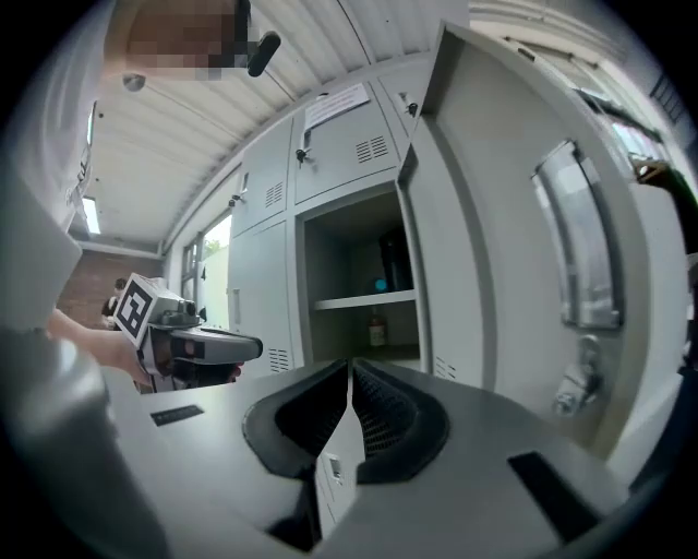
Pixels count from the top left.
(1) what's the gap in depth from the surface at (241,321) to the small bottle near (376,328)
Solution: Along the optical axis, the small bottle near (376,328) is offset behind the surface at (241,321) by 18.2 cm.
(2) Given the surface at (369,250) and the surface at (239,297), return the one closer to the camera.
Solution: The nearer to the camera, of the surface at (369,250) and the surface at (239,297), is the surface at (239,297).
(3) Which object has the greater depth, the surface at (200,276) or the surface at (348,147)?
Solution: Checking the surface at (200,276) against the surface at (348,147), the farther from the camera turns out to be the surface at (200,276).
